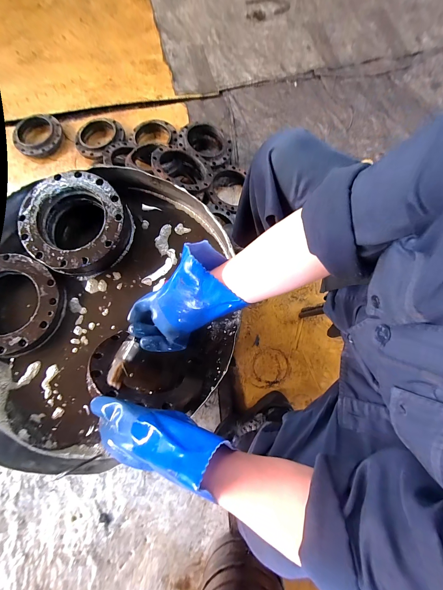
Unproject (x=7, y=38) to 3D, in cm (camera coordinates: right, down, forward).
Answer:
(-107.4, -128.0, 128.6)

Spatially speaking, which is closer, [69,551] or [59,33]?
[69,551]

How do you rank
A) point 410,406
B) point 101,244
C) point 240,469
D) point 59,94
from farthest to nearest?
point 59,94 → point 101,244 → point 240,469 → point 410,406

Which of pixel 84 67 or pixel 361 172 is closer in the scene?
pixel 361 172

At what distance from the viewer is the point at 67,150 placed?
1.04 metres

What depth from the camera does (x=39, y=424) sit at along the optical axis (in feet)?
1.44

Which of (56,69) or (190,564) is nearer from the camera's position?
(190,564)

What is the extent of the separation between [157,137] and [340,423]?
1193 mm

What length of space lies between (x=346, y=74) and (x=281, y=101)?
0.979 ft

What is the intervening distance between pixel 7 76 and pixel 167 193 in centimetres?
133.8

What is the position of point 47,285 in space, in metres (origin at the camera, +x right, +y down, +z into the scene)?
(-0.351, -0.017, 0.488)

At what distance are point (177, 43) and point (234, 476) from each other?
5.568 ft

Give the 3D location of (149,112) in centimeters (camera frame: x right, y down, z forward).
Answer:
(-31.0, -77.9, 108.2)

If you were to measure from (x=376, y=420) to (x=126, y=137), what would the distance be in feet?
4.09

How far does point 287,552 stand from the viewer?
0.753 feet

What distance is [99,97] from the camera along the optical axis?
111.3cm

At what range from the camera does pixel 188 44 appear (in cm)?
119.4

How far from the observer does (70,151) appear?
1.04m

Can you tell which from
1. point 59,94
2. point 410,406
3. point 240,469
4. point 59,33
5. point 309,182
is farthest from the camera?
point 59,33

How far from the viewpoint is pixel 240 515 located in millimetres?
251

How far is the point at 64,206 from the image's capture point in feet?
1.77

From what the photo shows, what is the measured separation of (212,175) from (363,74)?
840 millimetres

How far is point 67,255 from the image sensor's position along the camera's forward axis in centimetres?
46.3
